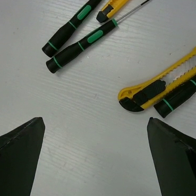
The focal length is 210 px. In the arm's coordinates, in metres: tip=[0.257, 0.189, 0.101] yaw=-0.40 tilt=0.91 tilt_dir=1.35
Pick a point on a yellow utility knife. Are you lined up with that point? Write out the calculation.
Yellow utility knife: at (176, 75)
Where the gripper would land if lowered straight down: (116, 113)
Gap right in the image ~ 0.068 m
Gap up in the image ~ 0.042 m
Image right, in the arm's axes = (cos(yaw), sin(yaw)) = (cos(-0.40), sin(-0.40)) = (0.921, -0.389)
Image up, in the arm's axes = (-sin(yaw), cos(yaw)) = (0.389, 0.921)
Move = gap right * image right + gap up * image up = 0.068 * (0.921, -0.389) + 0.042 * (0.389, 0.921) = (0.079, 0.012) m
Target = tip + move = (0.257, 0.189) + (0.079, 0.012) = (0.336, 0.201) m
Length of the move = sqrt(0.079**2 + 0.012**2) = 0.080 m
Lined up (within 0.02 m)? 0.080 >= 0.02, so no
